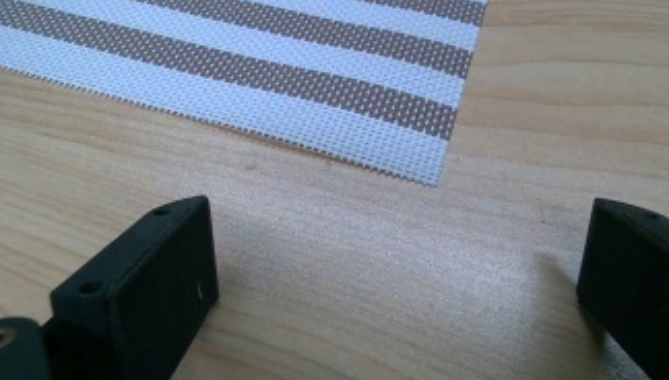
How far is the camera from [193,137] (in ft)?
0.401

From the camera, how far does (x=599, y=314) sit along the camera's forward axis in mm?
87

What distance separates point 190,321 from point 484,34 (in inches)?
4.59

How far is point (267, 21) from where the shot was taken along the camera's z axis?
142 mm

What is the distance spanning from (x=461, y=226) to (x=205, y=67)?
3.40 inches

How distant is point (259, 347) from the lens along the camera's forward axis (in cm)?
9.5

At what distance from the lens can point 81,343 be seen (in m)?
0.059

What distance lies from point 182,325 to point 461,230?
65 mm

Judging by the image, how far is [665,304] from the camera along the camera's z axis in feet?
0.212

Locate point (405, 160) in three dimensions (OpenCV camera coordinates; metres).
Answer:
(0.019, -0.008, 0.116)

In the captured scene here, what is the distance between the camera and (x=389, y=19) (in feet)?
0.463

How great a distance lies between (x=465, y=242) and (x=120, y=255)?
0.073 metres

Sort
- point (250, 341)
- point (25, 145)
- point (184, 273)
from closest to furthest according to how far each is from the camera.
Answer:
point (184, 273)
point (250, 341)
point (25, 145)

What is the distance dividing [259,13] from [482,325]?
0.113m

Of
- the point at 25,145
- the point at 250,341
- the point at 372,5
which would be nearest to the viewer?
the point at 250,341

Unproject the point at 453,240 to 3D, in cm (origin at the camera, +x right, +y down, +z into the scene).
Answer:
(2.8, 1.2, 10.5)

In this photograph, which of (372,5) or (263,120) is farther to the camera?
(372,5)

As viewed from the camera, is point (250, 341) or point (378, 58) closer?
point (250, 341)

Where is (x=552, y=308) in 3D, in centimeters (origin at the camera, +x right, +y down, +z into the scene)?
(4.8, 2.6, 9.6)

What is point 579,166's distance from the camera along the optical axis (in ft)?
0.372

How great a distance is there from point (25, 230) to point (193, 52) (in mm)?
65

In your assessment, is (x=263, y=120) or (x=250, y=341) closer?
(x=250, y=341)

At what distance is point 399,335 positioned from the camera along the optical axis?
0.312 feet
